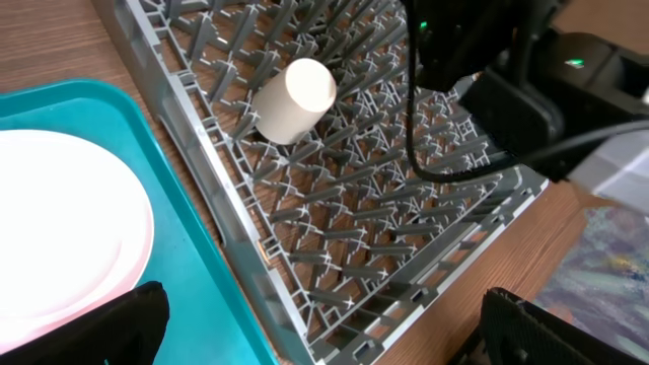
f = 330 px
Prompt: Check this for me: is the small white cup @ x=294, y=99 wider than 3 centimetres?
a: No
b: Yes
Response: b

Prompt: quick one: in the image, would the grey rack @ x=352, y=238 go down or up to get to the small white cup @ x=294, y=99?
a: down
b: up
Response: b

